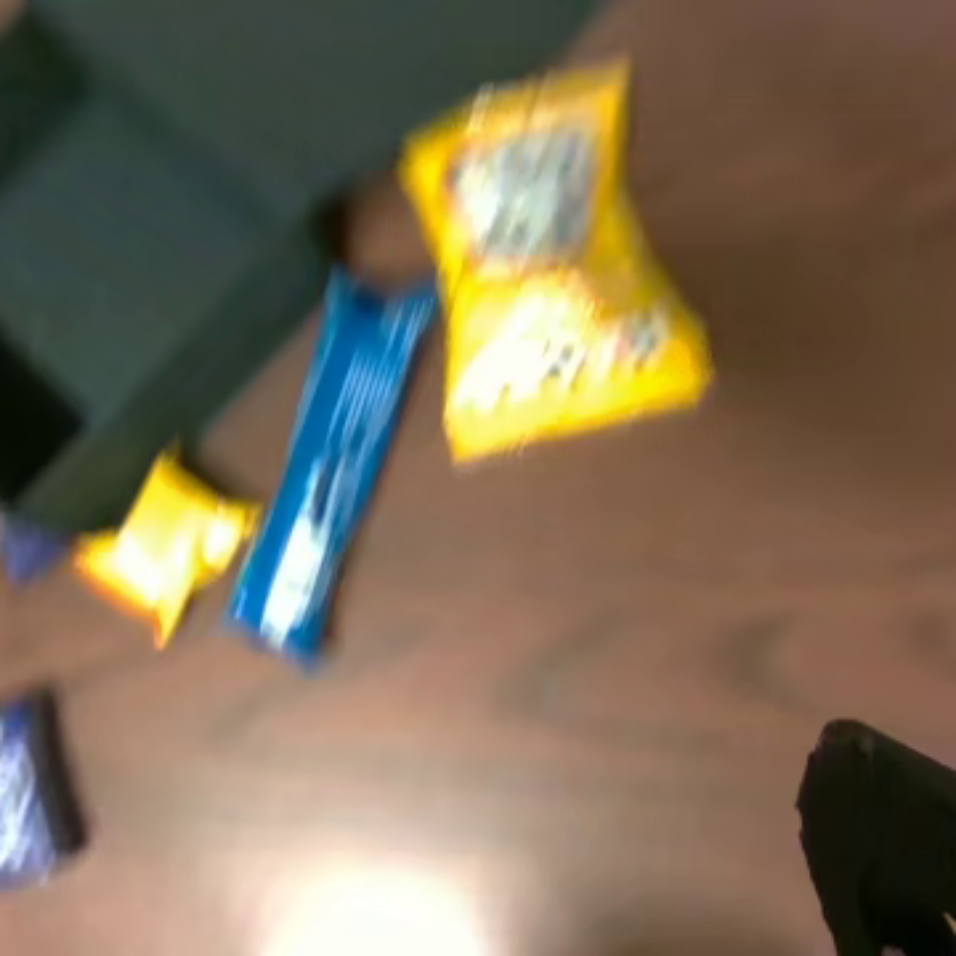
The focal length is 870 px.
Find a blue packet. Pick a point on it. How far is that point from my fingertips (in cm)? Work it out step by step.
Where the fingertips would meet: at (378, 791), depth ≈ 9.5 cm
Blue packet: at (373, 327), depth ≈ 39.3 cm
Ahead = object depth − fingertip depth = 39.3 − 9.5 = 29.8 cm
Right of the fingertips ≈ -0.3 cm
Down from the fingertips ≈ -10.1 cm
Total distance = √(ahead² + right² + down²) = √(29.8² + (-0.3)² + (-10.1)²) = 31.5 cm
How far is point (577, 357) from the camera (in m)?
0.379
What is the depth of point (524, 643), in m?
0.383
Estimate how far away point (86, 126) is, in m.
0.473
